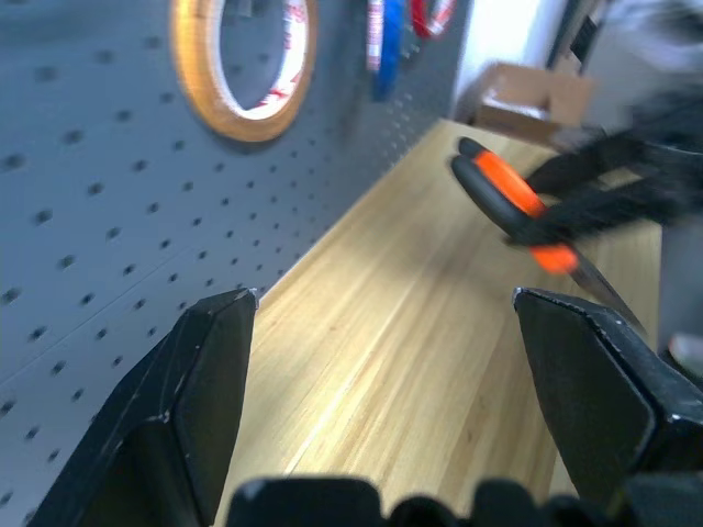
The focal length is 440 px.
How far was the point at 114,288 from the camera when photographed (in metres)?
0.215

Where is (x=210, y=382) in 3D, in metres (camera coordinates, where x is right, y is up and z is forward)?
(-0.024, -0.020, 0.073)

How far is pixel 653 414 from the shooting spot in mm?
61

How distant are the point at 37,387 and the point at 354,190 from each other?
0.304 metres

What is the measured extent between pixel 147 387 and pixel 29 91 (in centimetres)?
14.3

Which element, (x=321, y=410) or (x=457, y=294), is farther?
(x=457, y=294)

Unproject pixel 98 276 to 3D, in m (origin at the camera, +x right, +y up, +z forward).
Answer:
(-0.120, -0.004, 0.203)

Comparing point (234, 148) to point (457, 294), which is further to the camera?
point (457, 294)

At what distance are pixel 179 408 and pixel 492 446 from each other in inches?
9.88

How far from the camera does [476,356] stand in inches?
12.46

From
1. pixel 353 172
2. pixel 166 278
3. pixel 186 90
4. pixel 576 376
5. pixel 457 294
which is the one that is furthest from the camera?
pixel 353 172

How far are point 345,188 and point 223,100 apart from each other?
0.647 ft

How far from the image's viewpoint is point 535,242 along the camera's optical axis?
0.708ft

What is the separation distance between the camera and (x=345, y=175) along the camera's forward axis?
1.310 feet

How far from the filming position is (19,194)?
15.9 centimetres

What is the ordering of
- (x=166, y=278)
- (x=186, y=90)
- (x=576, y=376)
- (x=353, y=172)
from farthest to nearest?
(x=353, y=172)
(x=166, y=278)
(x=186, y=90)
(x=576, y=376)

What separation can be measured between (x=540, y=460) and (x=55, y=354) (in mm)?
273

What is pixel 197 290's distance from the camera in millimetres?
271

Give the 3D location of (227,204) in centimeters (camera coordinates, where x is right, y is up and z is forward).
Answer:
(-7.6, 3.8, 26.6)

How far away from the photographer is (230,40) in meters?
0.222

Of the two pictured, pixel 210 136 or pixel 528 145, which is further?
pixel 528 145

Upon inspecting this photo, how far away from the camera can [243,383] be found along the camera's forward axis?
9.4 cm

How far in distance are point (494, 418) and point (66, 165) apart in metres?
0.274
